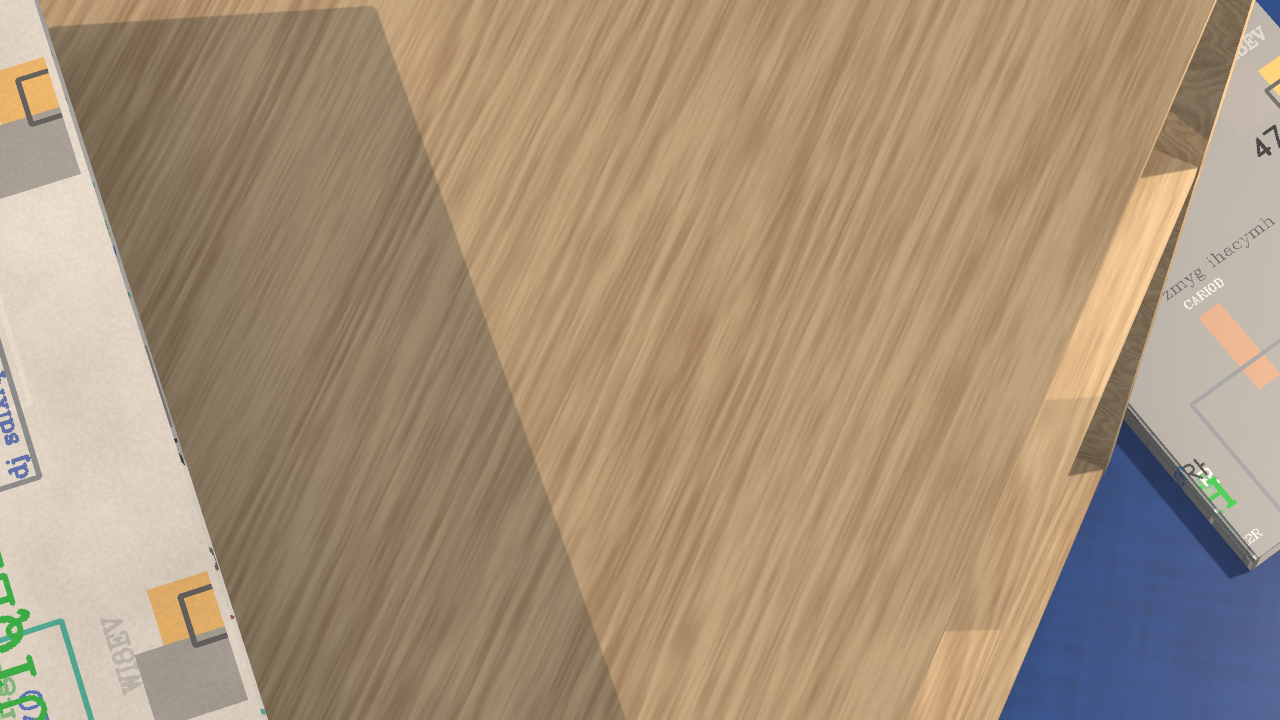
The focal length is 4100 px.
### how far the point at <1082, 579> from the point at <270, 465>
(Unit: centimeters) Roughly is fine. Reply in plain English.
56 cm

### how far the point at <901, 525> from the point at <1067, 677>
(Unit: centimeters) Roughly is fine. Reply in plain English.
52 cm

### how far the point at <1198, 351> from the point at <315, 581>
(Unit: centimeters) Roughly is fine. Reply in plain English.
59 cm

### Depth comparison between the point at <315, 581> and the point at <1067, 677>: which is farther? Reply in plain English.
The point at <1067, 677> is further away.

